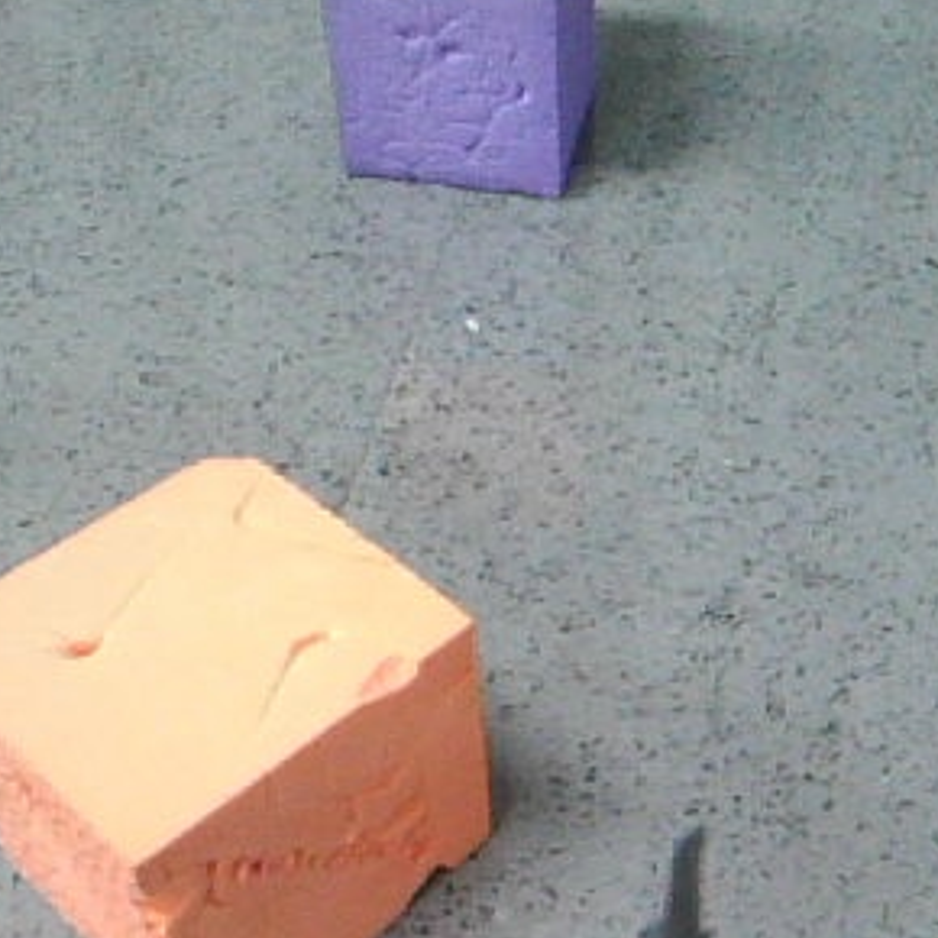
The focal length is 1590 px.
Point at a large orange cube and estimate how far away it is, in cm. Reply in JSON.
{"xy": [208, 713], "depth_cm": 23.1}
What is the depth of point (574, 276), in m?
0.402
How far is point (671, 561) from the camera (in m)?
0.336
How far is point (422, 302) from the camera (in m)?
0.394
